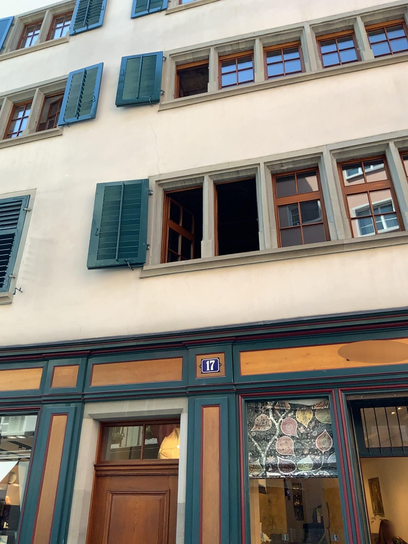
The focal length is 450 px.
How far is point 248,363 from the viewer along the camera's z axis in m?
4.73

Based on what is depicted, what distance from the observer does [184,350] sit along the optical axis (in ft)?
16.2

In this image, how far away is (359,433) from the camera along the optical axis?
4.20 m

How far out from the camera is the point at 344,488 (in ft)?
13.1

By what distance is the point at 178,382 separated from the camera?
485cm

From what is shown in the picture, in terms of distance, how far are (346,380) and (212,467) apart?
1533mm

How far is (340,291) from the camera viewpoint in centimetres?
480

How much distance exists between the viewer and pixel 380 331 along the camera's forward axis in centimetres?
445

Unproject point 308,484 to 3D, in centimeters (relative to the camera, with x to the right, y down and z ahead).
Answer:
(96, 200, 424)

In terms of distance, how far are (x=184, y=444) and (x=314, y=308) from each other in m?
1.94

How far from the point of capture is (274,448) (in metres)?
4.43

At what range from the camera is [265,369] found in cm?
465

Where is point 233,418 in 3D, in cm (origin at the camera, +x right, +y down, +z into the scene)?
(29, 148, 455)

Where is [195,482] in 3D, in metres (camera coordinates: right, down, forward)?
(-0.09, 2.03, 4.35)
